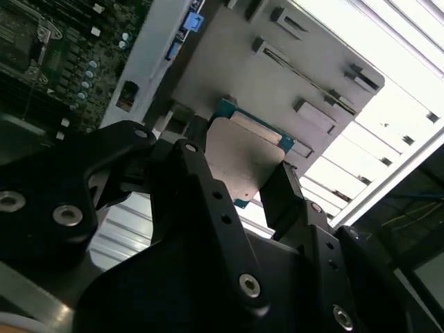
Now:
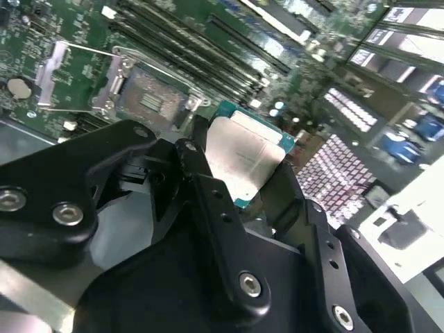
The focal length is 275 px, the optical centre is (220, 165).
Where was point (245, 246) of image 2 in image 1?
on the gripper
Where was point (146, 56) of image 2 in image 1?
out of view
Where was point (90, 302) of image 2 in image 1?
on the gripper
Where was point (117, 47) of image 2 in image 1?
out of view
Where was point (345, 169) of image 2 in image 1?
hidden
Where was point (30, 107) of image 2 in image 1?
out of view
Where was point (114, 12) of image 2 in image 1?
out of view
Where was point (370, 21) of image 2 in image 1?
out of view
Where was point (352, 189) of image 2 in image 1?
hidden
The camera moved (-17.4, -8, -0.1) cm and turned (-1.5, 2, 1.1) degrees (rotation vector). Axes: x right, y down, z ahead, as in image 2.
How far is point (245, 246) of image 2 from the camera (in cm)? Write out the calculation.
Same point in image 1: it moves with the camera, so can't triangulate
Depth by eye ≈ 7.2 cm
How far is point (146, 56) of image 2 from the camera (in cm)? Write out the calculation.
Same point in image 1: out of view, so can't triangulate
Depth by eye ≈ 25.7 cm
